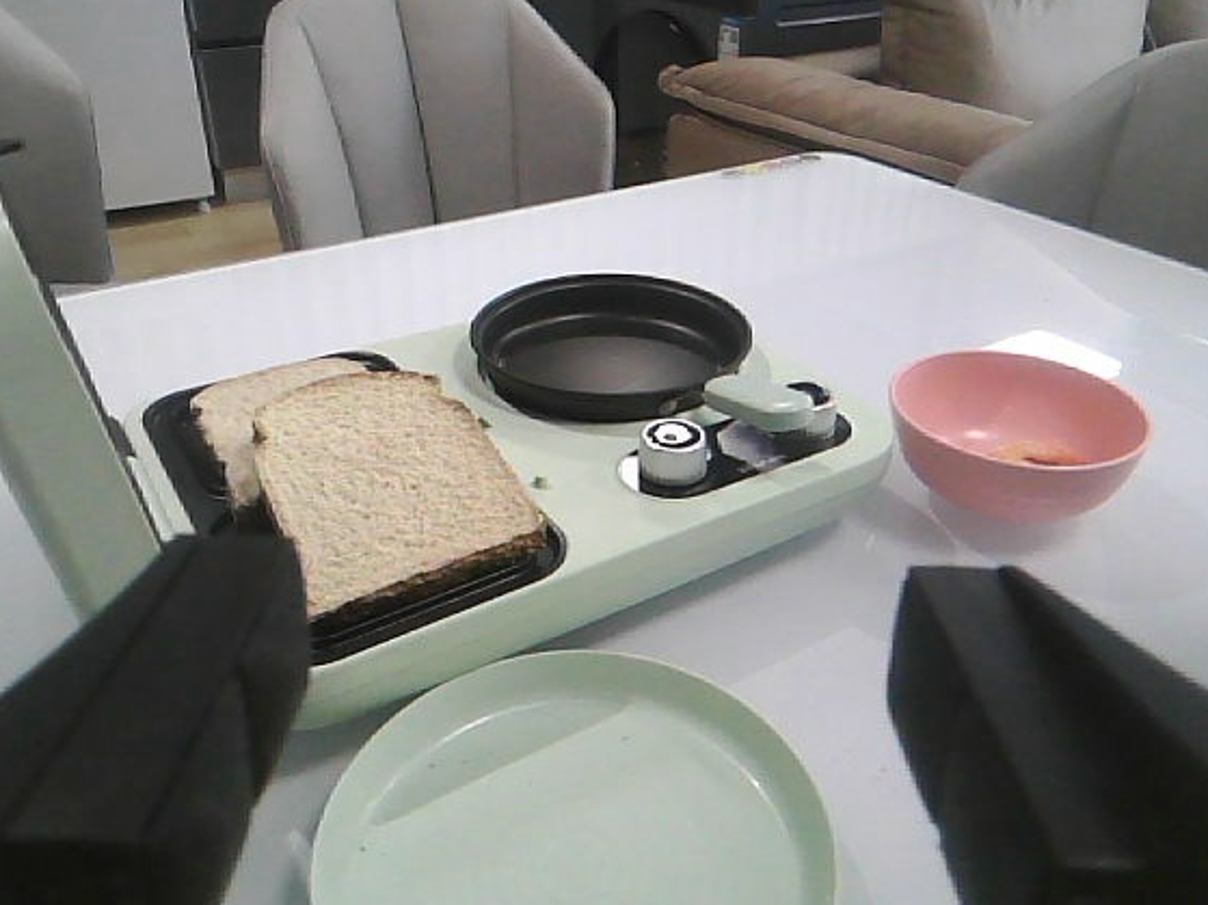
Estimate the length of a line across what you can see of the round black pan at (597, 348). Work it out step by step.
Actual size ≈ 15.9 cm
Edge pixels: (472, 347), (748, 347)
Size in pixels = 748 - 472 = 276 px
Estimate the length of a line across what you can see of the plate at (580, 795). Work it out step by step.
Actual size ≈ 17.8 cm
Edge pixels: (331, 797), (817, 797)
Size in pixels = 817 - 331 = 486 px
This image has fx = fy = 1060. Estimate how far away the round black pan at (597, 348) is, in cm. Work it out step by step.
Depth = focal length · actual size / size in pixels = 1060 · 15.9 / 276 = 61.1 cm
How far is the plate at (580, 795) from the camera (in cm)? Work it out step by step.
Depth = focal length · actual size / size in pixels = 1060 · 17.8 / 486 = 38.8 cm
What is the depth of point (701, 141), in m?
1.97
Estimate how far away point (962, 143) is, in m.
1.51
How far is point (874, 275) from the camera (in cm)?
89.3
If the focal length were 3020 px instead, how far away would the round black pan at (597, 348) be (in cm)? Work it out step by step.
Depth = focal length · actual size / size in pixels = 3020 · 15.9 / 276 = 174.0 cm
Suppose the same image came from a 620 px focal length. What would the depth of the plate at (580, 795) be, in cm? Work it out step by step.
Depth = focal length · actual size / size in pixels = 620 · 17.8 / 486 = 22.7 cm
